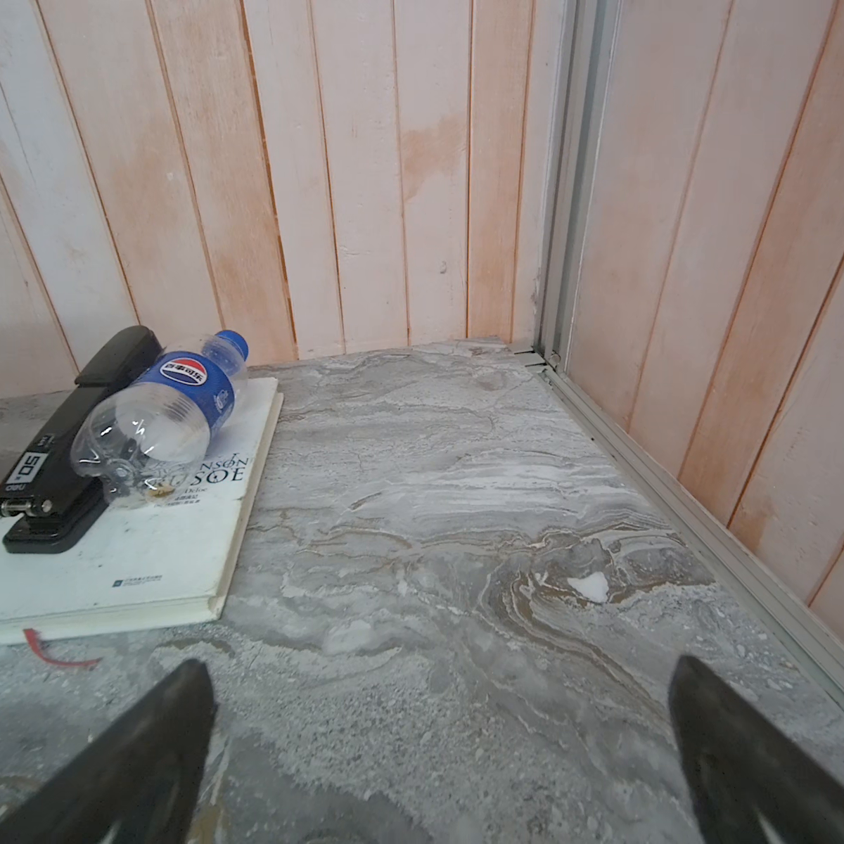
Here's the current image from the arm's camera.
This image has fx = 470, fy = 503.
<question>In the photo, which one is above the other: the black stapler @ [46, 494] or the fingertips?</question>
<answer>the black stapler @ [46, 494]</answer>
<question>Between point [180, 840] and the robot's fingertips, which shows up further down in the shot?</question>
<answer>point [180, 840]</answer>
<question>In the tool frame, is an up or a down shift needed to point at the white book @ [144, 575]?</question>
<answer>down</answer>
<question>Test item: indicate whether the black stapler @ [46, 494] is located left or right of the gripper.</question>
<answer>left</answer>
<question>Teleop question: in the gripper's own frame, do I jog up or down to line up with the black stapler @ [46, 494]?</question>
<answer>down</answer>
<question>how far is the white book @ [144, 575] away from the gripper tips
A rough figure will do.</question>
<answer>22 centimetres</answer>
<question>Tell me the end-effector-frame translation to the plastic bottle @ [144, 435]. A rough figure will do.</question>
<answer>17 centimetres left, 4 centimetres down, 17 centimetres forward</answer>
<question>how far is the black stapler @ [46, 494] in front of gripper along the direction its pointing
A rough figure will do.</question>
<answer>14 centimetres</answer>
